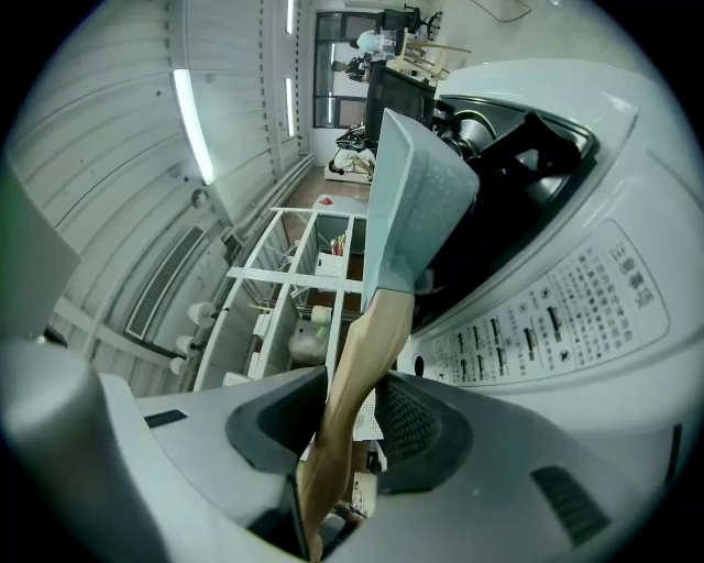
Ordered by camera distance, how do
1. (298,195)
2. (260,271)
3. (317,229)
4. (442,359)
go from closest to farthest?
(442,359)
(260,271)
(317,229)
(298,195)

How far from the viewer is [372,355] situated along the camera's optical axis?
0.265 feet

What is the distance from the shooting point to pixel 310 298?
6.217ft

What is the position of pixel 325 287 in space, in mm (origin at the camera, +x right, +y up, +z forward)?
(-211, 5, 1222)

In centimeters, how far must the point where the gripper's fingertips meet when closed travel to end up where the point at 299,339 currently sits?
103.0

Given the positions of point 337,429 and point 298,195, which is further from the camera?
point 298,195

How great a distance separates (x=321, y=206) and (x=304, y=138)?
3.55m

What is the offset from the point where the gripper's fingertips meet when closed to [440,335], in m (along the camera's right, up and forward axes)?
(0.076, 0.015, 0.015)

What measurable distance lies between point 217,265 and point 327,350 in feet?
5.63

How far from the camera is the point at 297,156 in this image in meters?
3.73

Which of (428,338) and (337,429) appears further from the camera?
(428,338)

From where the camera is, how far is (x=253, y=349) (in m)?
1.44

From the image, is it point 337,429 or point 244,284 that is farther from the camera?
point 244,284

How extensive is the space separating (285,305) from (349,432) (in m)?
1.24

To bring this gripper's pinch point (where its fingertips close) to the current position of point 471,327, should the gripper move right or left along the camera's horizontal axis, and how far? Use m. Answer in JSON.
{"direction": "right", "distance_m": 0.078}

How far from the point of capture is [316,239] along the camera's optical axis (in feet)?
6.65

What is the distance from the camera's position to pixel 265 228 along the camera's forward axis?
248.7 cm

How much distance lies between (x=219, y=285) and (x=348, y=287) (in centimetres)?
167.0

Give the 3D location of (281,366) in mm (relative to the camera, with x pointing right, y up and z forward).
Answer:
(-588, -636, 1218)

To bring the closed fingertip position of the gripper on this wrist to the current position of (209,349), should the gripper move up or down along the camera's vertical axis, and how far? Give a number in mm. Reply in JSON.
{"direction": "down", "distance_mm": 359}

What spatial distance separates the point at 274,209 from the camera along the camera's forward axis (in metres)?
1.73

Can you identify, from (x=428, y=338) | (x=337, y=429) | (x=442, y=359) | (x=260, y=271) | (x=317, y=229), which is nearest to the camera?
(x=337, y=429)

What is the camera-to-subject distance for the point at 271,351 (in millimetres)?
1005

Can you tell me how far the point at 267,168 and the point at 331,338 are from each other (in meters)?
3.54

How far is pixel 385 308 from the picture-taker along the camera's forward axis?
0.270ft

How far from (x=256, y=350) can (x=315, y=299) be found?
0.83 meters

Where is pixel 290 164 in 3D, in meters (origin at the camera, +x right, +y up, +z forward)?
(-1.574, 3.121, 3.479)
